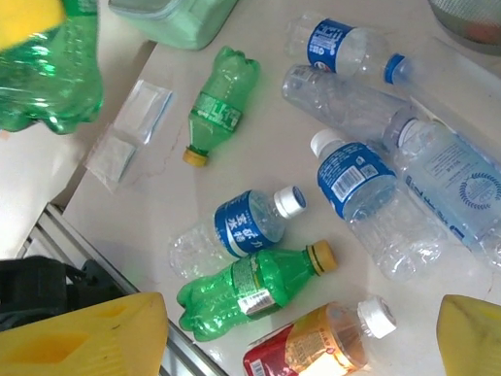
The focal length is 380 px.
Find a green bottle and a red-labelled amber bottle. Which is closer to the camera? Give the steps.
Green bottle: at (250, 283), depth ≈ 35.0 cm
Red-labelled amber bottle: at (309, 351), depth ≈ 30.0 cm
Depths: 30.0 < 35.0
Closer to the camera: red-labelled amber bottle
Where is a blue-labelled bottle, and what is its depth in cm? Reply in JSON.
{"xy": [246, 224], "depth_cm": 37.6}
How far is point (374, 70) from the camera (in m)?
0.396
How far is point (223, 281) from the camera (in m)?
0.365
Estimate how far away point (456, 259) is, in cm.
32.2
